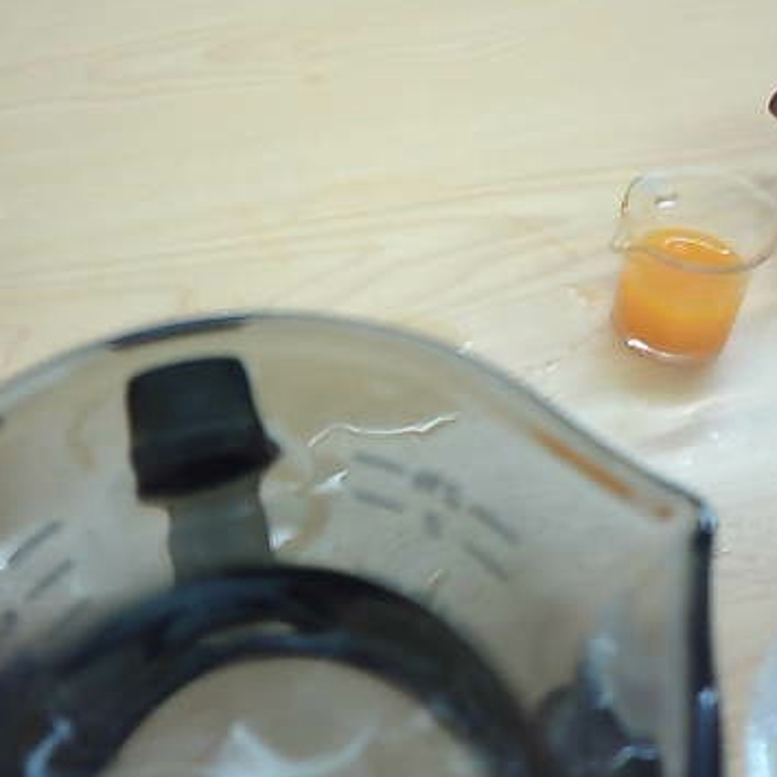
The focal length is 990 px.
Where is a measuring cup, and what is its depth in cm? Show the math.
Position in the image: (697, 228)
Opposite edges: (614, 239), (745, 283)
Size in the image = √((745 − 614)² + (283 − 239)²) = 138 px
Actual size ≈ 5.8 cm
Depth = focal length × actual size ÷ size in the image = 990 × 5.8 ÷ 138 = 41.6 cm
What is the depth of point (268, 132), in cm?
52.5
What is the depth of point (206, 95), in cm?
54.7
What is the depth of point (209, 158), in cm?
51.1
